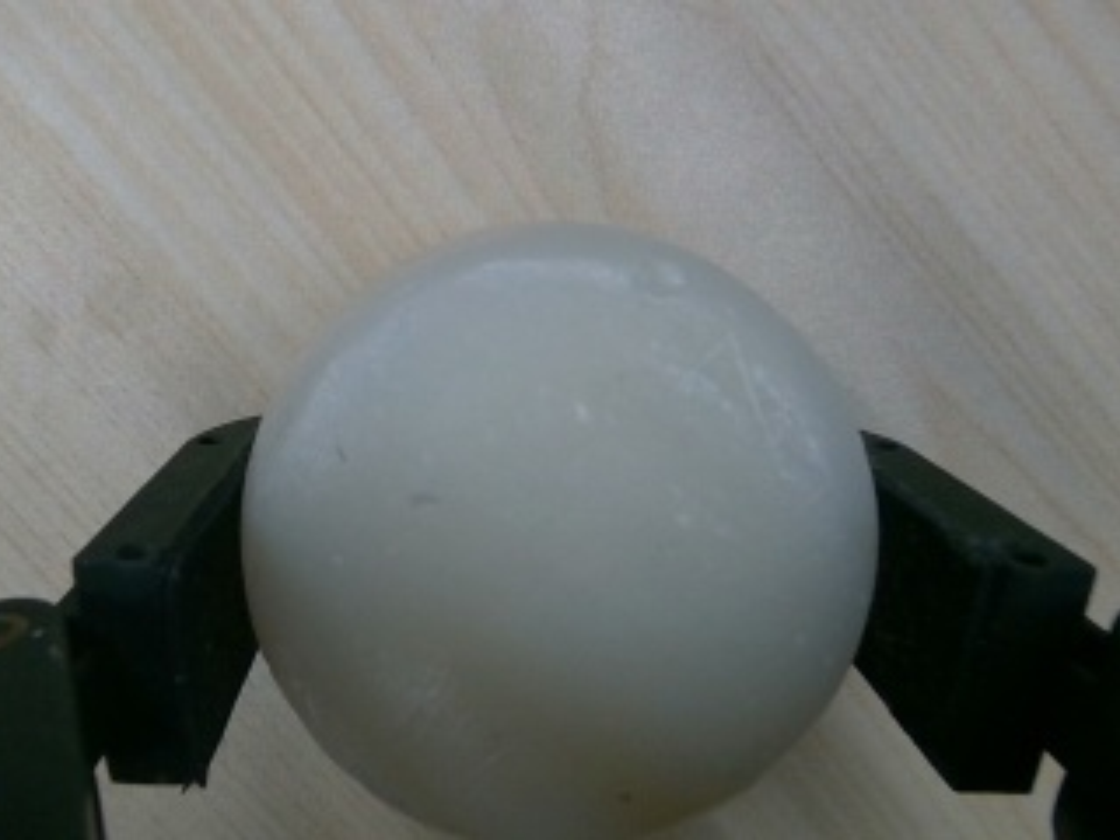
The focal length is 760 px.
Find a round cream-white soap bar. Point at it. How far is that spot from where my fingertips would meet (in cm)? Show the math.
Where the fingertips would meet: pixel (527, 463), depth ≈ 11.2 cm
Round cream-white soap bar: pixel (558, 509), depth ≈ 6.9 cm
Forward = object depth - fingertip depth = 6.9 - 11.2 = -4.3 cm
Right of the fingertips ≈ -0.1 cm
Down from the fingertips ≈ 0.2 cm
Total distance = √(forward² + right² + down²) = √((-4.3)² + (-0.1)² + 0.2²) = 4.3 cm
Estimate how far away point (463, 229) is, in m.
0.10
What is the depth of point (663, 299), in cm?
7.1
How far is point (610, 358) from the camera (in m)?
0.07
